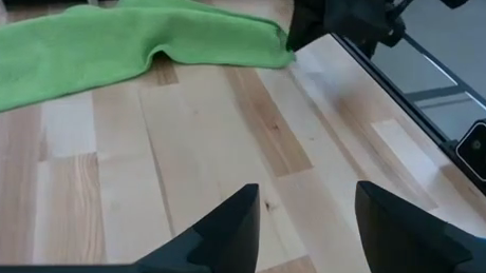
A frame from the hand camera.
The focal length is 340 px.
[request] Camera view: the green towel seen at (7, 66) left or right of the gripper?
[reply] left
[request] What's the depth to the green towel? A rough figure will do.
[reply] 34 centimeters
